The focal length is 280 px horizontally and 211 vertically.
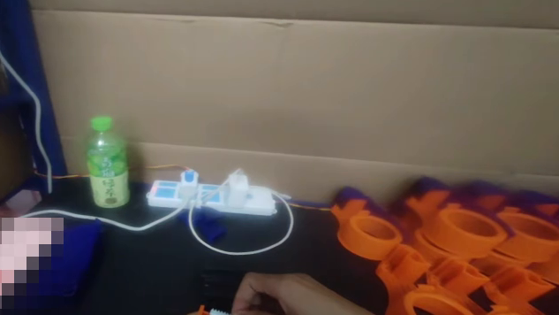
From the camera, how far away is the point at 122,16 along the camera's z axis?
13.49 inches

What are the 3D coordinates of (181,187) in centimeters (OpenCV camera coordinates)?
(-18.0, 7.5, 49.7)

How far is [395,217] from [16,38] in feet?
2.429

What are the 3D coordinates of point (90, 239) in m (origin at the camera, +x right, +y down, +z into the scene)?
(-0.257, 0.152, 0.339)

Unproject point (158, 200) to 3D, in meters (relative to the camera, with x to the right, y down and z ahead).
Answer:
(-0.210, 0.101, 0.463)

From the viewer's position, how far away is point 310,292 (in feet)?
0.794

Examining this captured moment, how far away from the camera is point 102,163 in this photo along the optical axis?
0.376 metres

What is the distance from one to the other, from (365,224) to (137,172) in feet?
1.329

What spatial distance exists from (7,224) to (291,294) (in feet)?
1.852

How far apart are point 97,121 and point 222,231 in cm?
29.8

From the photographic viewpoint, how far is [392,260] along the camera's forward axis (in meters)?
0.479

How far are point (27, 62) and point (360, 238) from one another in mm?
618

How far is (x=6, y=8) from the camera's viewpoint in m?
0.288

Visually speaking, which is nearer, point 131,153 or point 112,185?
point 112,185

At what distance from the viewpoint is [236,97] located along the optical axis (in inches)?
17.83

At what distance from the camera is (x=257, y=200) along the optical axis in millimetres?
525

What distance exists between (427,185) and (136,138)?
0.508 metres

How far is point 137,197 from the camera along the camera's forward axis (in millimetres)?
487

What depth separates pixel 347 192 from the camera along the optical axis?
0.576 metres
